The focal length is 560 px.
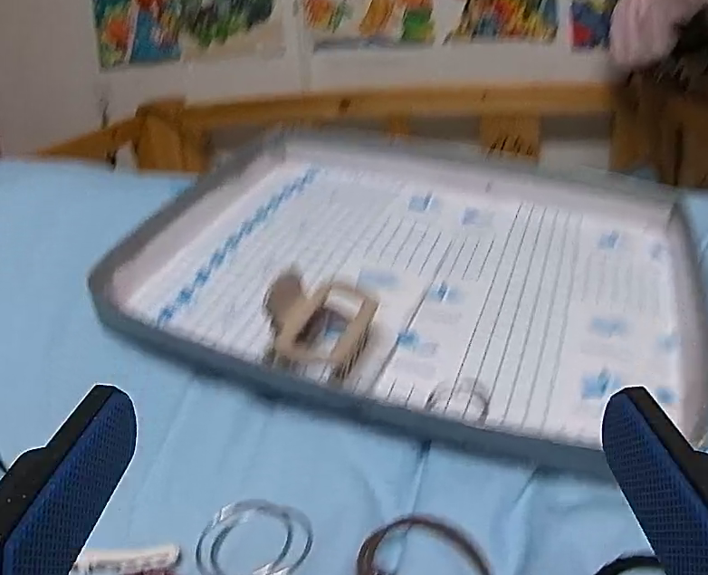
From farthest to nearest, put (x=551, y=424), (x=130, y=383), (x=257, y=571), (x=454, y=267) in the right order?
(x=454, y=267)
(x=130, y=383)
(x=551, y=424)
(x=257, y=571)

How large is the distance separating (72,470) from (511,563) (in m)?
0.179

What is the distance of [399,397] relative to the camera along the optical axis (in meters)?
0.280

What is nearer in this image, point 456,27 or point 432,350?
point 432,350

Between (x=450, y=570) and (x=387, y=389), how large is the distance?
10.6 cm

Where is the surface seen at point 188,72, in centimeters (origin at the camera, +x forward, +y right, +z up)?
(117.4, -38.4, 48.6)

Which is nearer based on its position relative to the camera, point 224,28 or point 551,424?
point 551,424

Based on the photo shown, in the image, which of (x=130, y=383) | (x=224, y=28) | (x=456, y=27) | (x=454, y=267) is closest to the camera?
(x=130, y=383)

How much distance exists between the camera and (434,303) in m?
0.334

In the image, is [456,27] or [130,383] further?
[456,27]

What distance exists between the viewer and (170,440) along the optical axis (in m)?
0.273

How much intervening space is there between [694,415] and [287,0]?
1.104m

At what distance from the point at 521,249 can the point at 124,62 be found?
1.180m

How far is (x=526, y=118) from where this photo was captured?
1.024 metres

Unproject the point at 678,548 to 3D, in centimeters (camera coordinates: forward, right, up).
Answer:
(6.9, 4.9, -4.2)

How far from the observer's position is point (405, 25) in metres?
1.038

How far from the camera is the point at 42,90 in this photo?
127.7cm

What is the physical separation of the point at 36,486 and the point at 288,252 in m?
0.315

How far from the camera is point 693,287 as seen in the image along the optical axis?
0.985ft

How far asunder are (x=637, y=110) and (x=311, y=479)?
1.001m

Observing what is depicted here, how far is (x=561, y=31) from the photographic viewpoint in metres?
0.974

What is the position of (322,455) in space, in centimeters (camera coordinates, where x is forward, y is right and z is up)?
(25.9, -1.5, -8.1)

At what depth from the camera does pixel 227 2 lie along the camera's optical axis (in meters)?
1.081
